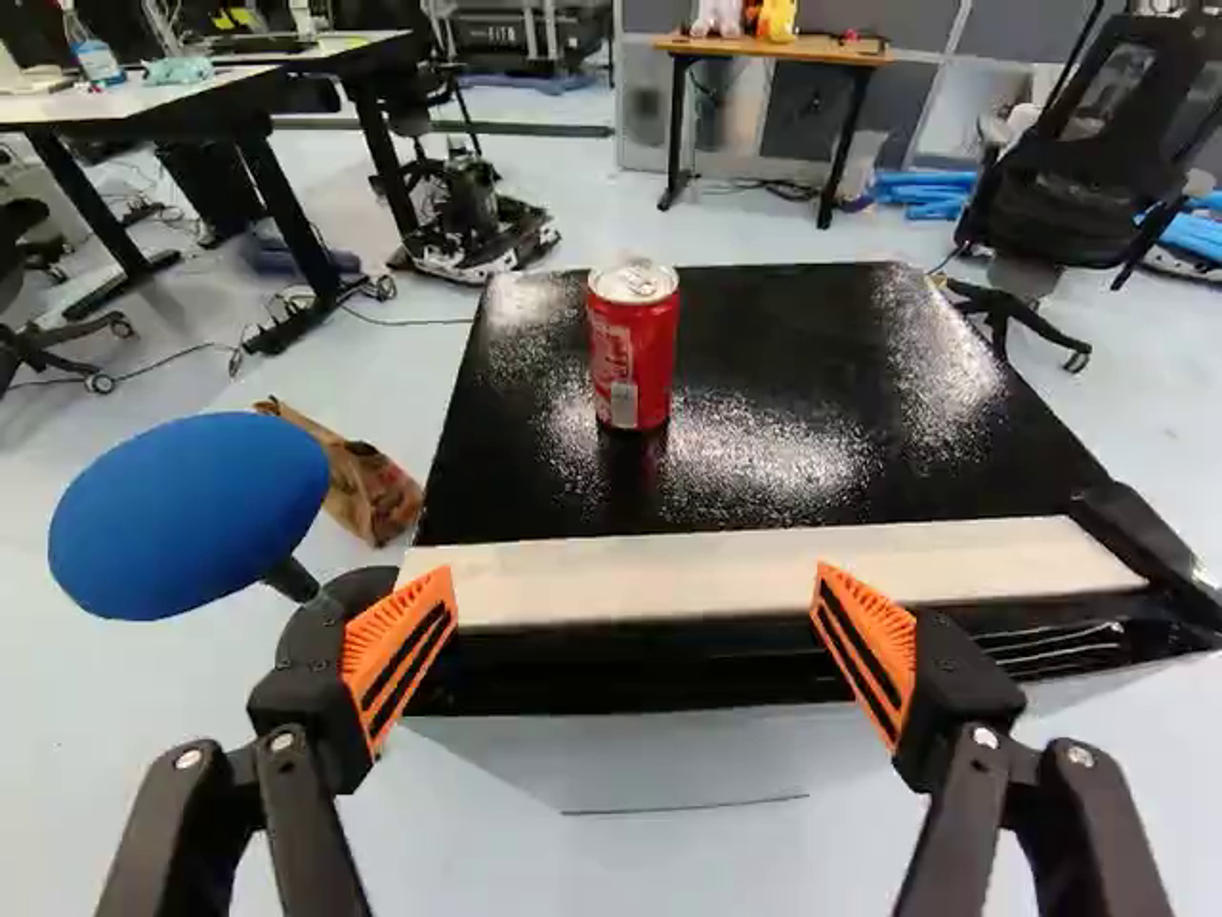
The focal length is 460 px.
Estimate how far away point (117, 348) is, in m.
1.819
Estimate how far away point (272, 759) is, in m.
0.100
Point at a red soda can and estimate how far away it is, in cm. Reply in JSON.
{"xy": [634, 342], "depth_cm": 27.7}
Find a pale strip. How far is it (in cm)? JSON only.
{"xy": [764, 572], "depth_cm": 26.0}
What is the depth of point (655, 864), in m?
0.793
